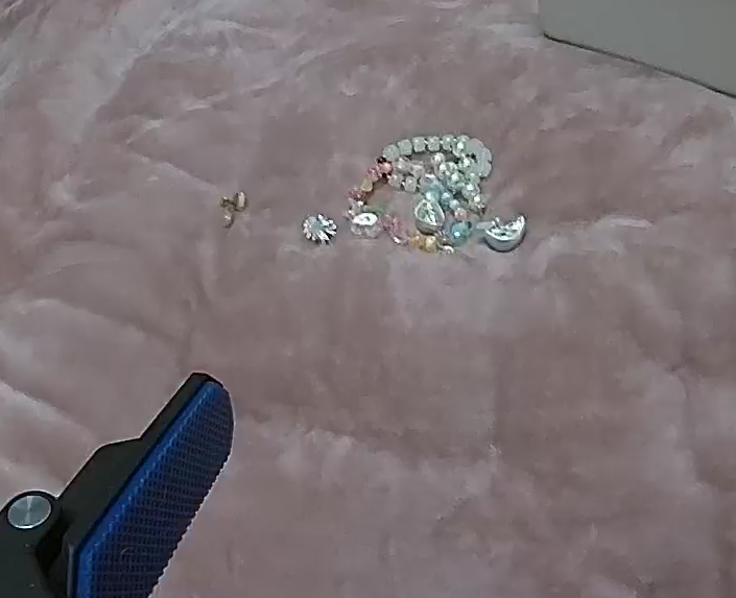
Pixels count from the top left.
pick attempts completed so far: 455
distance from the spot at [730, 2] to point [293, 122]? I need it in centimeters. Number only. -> 31.7
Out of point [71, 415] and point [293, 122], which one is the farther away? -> point [293, 122]
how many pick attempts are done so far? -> 455 pick attempts
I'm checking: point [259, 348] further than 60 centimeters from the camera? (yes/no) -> No
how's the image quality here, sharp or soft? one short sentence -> The image is a bit soft and grainy, with fine details smeared.
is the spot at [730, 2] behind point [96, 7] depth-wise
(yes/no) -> No
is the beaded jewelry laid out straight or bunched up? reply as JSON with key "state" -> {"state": "bunched up"}
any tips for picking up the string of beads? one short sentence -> Grip it gently and lift slowly so the strand doesn't snag or snap.
